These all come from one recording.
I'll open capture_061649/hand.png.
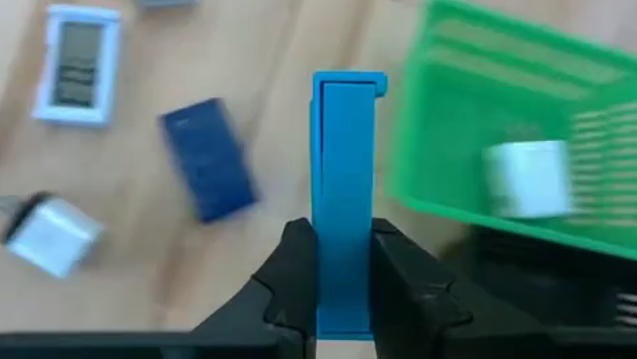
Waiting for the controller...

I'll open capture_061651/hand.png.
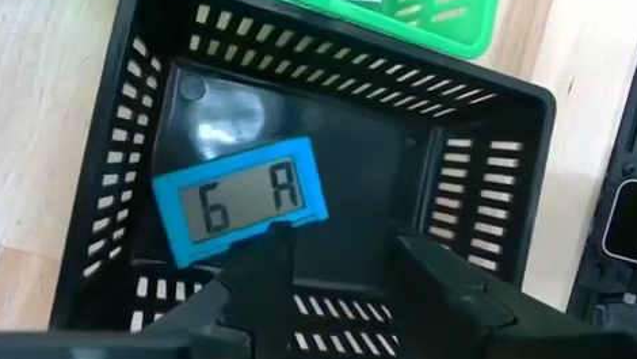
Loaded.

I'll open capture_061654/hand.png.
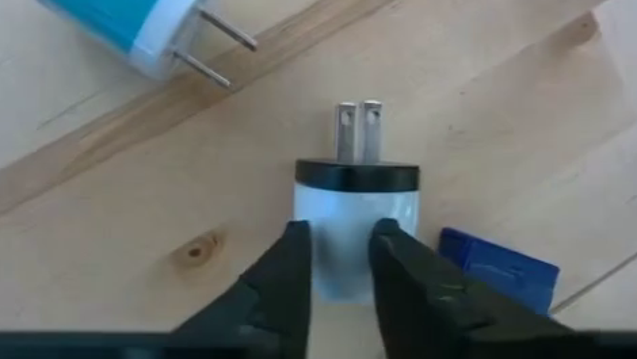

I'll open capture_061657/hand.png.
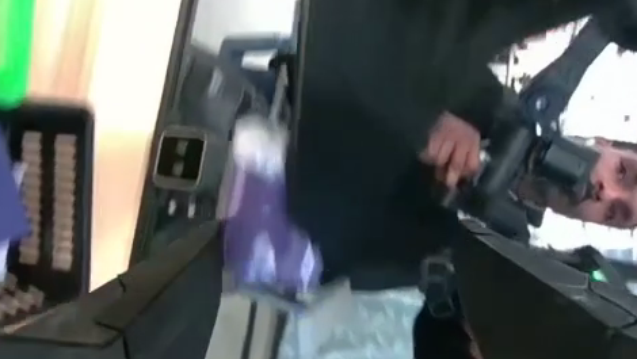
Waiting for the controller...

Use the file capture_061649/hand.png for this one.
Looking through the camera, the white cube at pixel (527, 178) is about 0.254 m away.
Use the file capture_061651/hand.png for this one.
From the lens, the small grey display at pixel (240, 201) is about 0.169 m away.
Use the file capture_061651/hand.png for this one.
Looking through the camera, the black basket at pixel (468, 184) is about 0.192 m away.
